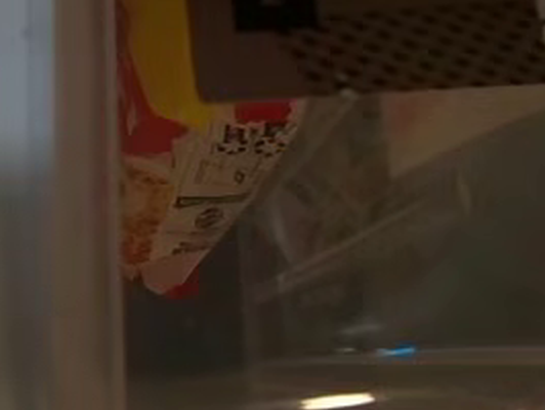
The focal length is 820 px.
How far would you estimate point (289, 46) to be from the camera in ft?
0.21

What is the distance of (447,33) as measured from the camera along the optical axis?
0.07 m

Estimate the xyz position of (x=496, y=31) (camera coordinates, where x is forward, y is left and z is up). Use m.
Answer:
(0.065, -0.017, 0.013)

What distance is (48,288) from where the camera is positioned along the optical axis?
5.9cm

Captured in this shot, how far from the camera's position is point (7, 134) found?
0.06 meters

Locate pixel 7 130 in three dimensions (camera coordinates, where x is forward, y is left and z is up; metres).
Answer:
(0.058, 0.019, 0.005)

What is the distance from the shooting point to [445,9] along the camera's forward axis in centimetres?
6.6

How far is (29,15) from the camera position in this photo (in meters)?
0.06

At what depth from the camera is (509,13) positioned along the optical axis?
0.211 ft

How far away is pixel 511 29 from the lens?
2.53 inches

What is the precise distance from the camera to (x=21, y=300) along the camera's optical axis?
0.06 metres
